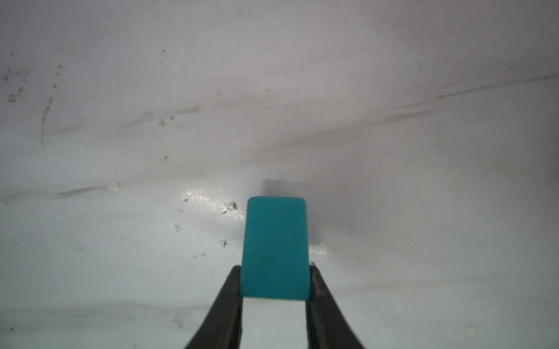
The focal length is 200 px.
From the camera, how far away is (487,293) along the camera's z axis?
112 millimetres

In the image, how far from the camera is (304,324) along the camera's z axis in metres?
0.126

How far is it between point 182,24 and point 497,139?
0.167m

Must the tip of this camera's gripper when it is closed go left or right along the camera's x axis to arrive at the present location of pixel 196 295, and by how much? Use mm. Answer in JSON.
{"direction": "left", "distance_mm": 50}

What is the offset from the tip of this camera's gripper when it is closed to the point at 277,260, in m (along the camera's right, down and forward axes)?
(0.003, -0.013, -0.013)

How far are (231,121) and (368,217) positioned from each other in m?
0.092

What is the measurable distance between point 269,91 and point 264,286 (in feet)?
0.279

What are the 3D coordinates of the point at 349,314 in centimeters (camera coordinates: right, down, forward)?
(4.8, 8.8, 12.3)

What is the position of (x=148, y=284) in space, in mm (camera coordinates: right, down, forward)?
(-84, 76, 132)

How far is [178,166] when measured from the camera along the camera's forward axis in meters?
0.114

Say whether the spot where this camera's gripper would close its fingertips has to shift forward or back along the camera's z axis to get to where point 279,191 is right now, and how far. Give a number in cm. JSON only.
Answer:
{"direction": "forward", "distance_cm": 1.8}

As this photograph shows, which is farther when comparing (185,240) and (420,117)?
(185,240)

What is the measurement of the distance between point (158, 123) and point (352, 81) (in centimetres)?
10.7

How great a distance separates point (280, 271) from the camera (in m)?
0.080

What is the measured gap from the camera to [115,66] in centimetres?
10.7

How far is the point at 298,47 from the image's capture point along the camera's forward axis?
0.318 ft

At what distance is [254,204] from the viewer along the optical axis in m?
0.091

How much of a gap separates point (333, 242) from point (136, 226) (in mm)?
123

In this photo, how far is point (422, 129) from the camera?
0.325 feet

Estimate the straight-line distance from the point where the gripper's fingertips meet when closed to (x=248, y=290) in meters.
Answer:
0.019

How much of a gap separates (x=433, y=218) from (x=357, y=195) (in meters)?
0.042

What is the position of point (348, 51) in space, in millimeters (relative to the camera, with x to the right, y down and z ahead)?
(37, -52, 95)

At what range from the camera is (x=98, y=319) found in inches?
5.60

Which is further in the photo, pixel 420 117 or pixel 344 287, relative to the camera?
pixel 344 287

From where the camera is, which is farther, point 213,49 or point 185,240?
point 185,240
